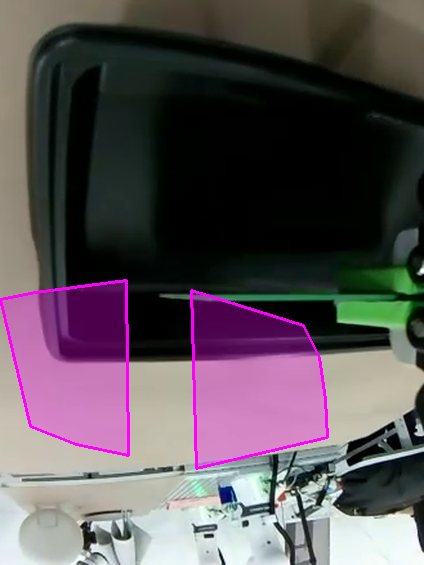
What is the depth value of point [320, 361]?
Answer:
Relative to the camera, point [320, 361] sits at a depth of 31.7 centimeters.
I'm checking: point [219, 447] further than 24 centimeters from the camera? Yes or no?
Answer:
yes
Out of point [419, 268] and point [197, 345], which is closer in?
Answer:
Between point [419, 268] and point [197, 345], the one more in the foreground is point [419, 268].
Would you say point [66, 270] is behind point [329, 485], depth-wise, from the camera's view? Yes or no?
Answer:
no
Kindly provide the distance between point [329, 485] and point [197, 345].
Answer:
Point [329, 485] and point [197, 345] sit about 180.5 centimeters from each other.
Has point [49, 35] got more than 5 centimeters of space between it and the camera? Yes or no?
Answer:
yes
